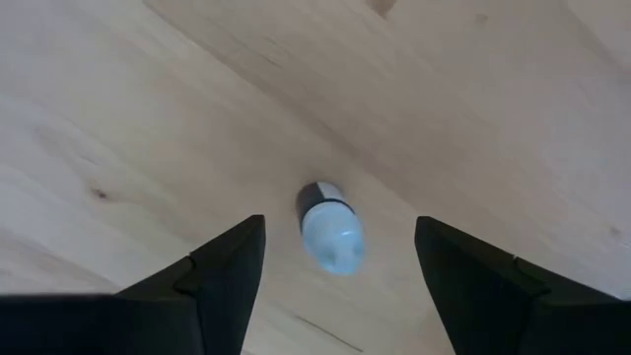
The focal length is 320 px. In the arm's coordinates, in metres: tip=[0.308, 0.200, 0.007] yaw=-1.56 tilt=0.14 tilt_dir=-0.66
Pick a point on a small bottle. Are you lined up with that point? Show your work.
Small bottle: at (331, 228)
Where the gripper would land: (345, 230)
Error right in the picture ≈ -0.007 m
Error up in the picture ≈ 0.008 m
Picture right, in the arm's axes = (cos(yaw), sin(yaw)) = (cos(-1.56), sin(-1.56)) = (0.011, -1.000)
Picture up, in the arm's axes = (-sin(yaw), cos(yaw)) = (1.000, 0.011)
Move = error right × picture right + error up × picture up = -0.007 × (0.011, -1.000) + 0.008 × (1.000, 0.011) = (0.008, 0.007) m
Goal = tip + move = (0.308, 0.200) + (0.008, 0.007) = (0.316, 0.207) m
Length of the move = √(0.008² + 0.007²) = 0.011 m
Lined up (within 0.02 m)? 0.011 < 0.02, so yes
